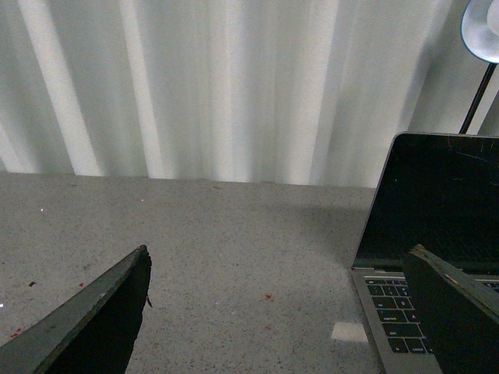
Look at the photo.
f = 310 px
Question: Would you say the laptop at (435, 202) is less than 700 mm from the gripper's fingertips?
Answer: yes

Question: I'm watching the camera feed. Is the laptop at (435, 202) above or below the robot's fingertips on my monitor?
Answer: above

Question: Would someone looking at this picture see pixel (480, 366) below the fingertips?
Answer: yes

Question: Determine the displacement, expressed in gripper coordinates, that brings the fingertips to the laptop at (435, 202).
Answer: right 212 mm, down 124 mm, forward 232 mm

